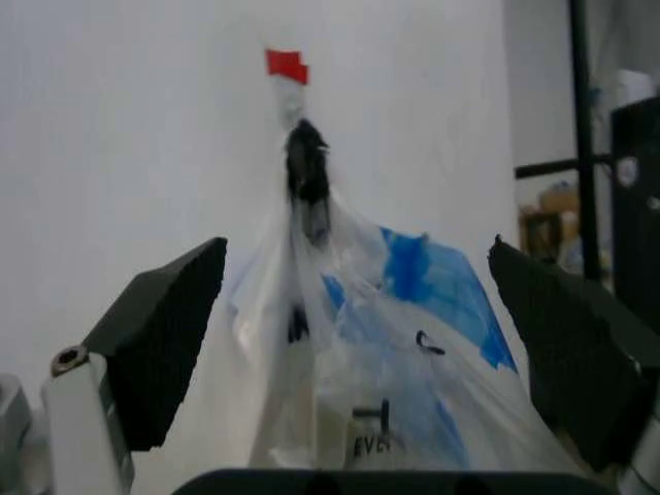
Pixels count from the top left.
By my estimate, the spot at pixel (88,290) is 32.2 centimetres from the camera.
By my estimate, the spot at pixel (250,303) is 34.4 centimetres from the camera.
By my estimate, the spot at pixel (590,140) is 101.1 centimetres from the camera.
